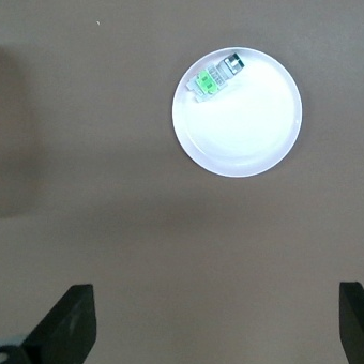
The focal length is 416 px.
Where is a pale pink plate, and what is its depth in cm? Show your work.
Position in the image: (248, 137)
Edges: (172, 112), (302, 112)
Size in pixels = 302 − 172 = 130 px
Real size ≈ 18.7 cm
Depth = focal length × real size / size in pixels = 416 × 18.7 / 130 = 59.8 cm
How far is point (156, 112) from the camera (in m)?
0.61
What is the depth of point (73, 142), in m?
0.61
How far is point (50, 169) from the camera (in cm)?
61.9
